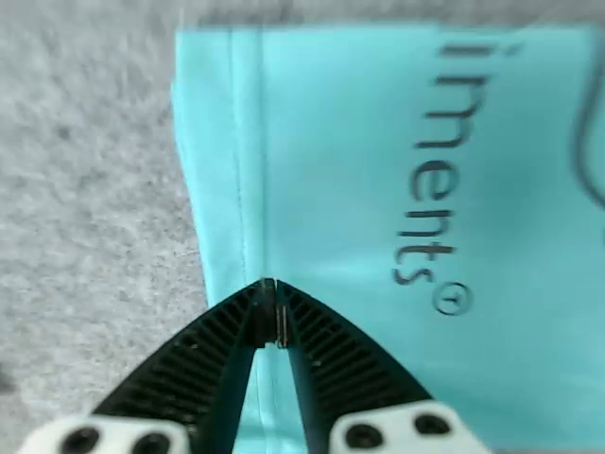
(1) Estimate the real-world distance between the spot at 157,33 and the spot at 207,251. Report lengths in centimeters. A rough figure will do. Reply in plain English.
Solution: ~6 centimeters
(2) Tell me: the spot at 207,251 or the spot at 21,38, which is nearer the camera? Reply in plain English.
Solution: Looks like the spot at 21,38.
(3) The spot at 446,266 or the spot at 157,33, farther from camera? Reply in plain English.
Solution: The farther one is the spot at 446,266.
